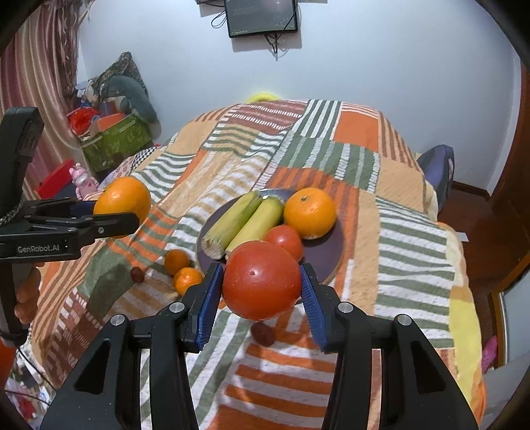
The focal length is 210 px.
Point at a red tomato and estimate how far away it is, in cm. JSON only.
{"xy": [262, 285], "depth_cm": 9.7}
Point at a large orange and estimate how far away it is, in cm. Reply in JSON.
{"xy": [310, 212], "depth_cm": 23.4}
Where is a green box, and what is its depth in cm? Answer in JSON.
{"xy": [122, 139], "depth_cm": 116.9}
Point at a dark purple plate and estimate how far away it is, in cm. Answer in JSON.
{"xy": [323, 253], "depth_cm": 23.9}
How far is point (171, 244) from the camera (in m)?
0.29
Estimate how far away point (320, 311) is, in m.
0.07
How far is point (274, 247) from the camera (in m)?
0.11
